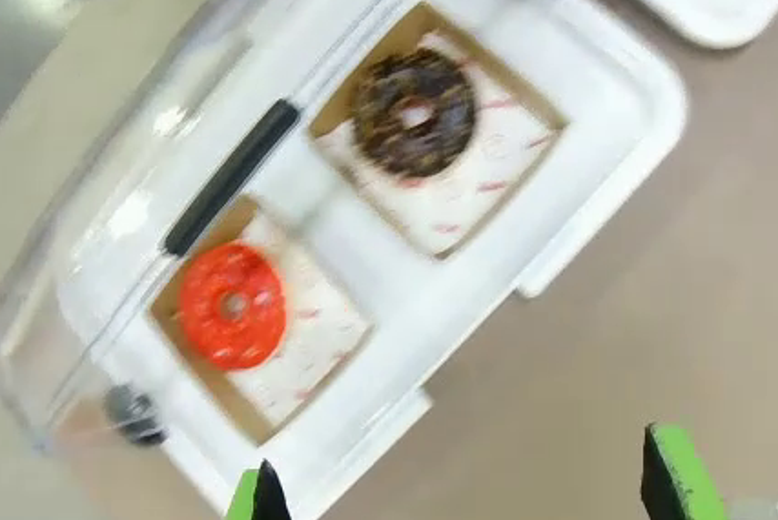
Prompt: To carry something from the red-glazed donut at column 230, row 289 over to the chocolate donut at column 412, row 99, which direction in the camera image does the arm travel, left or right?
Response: right

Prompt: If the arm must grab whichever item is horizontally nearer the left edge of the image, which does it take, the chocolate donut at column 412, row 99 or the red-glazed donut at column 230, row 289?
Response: the red-glazed donut

